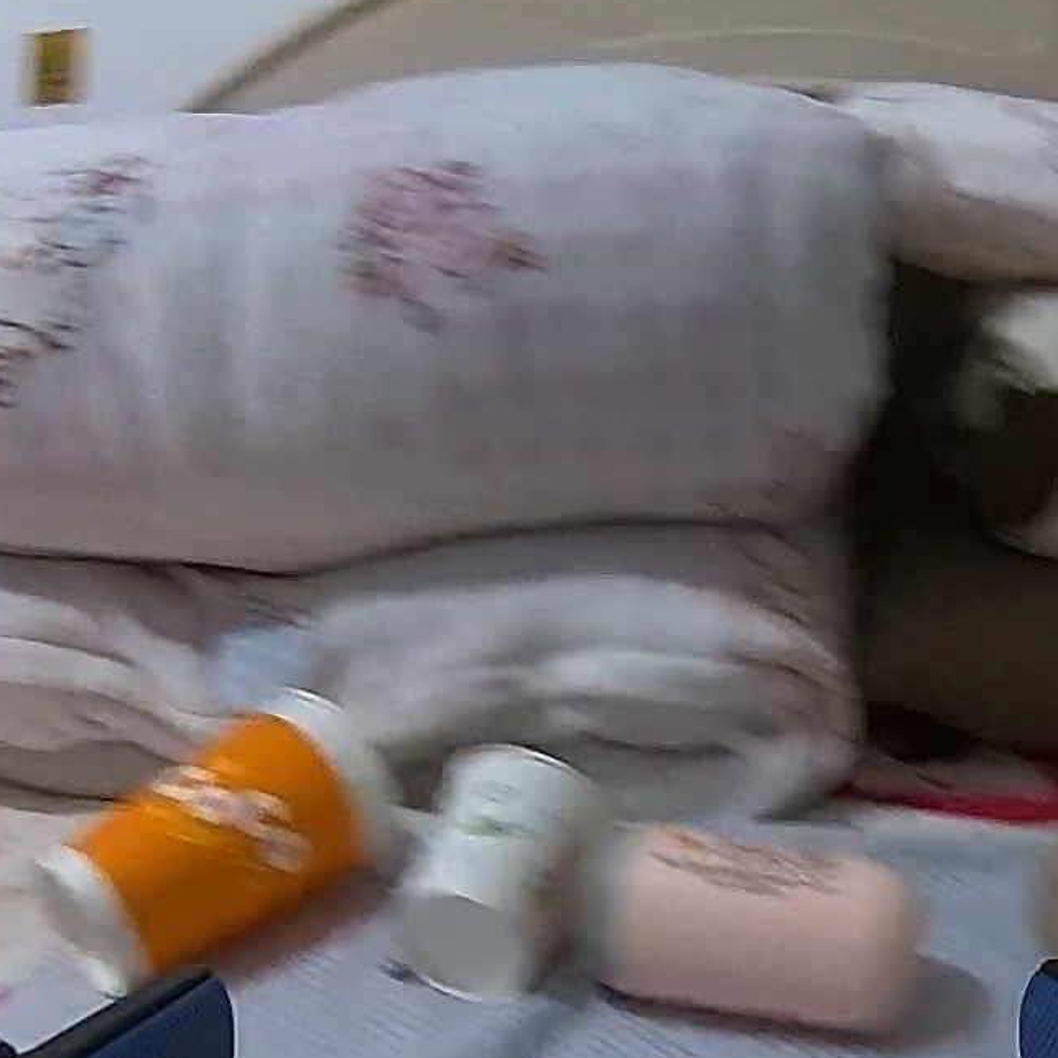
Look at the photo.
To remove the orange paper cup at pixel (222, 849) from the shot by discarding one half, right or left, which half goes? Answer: left
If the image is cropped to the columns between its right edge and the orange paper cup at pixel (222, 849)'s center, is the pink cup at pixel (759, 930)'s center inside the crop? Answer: yes
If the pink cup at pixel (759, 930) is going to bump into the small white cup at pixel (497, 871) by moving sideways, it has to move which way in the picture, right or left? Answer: left
